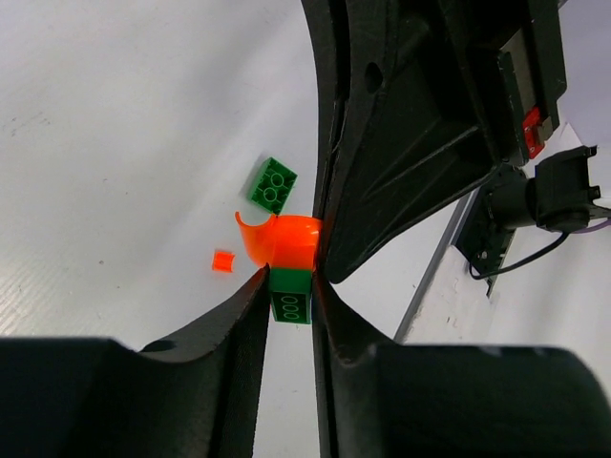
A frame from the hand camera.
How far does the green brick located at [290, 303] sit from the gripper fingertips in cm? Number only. 1.1
